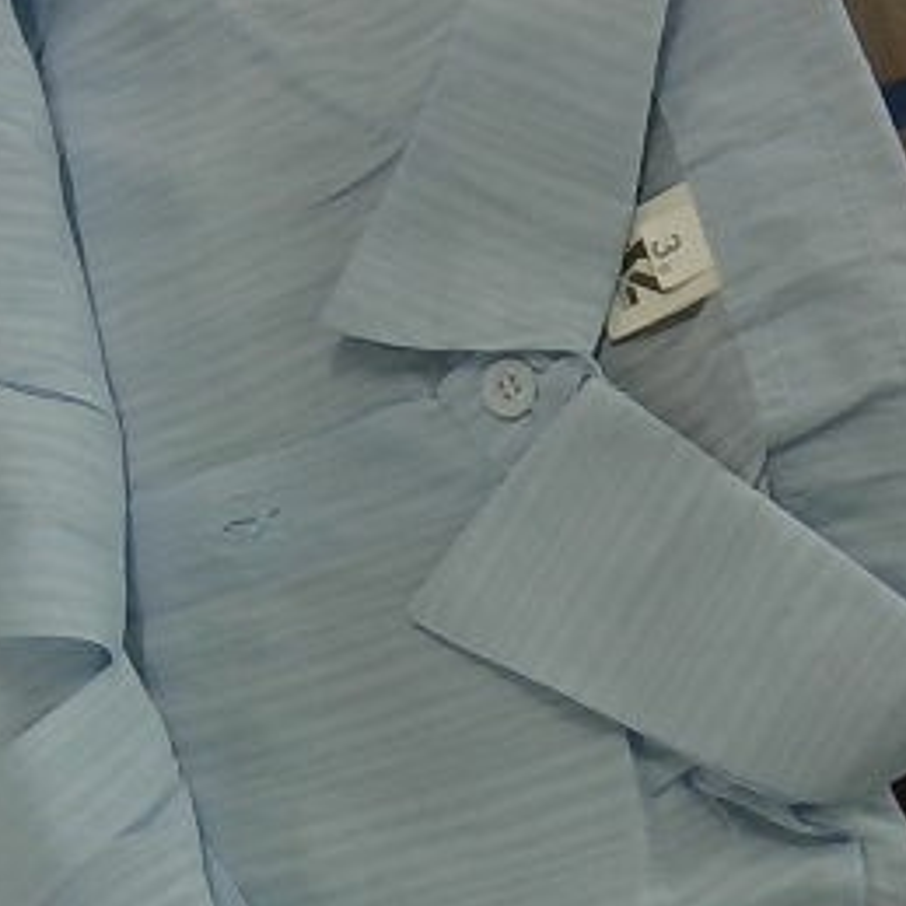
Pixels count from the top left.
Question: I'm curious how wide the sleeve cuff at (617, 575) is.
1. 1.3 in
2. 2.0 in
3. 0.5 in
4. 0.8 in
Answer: 2.

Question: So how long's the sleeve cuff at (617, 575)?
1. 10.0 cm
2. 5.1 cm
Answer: 1.

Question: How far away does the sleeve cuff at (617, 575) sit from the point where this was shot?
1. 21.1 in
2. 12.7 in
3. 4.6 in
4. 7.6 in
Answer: 2.

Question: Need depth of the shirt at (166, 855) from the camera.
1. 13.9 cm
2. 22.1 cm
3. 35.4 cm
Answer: 3.

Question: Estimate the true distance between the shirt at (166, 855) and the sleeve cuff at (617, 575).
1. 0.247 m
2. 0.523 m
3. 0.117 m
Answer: 3.

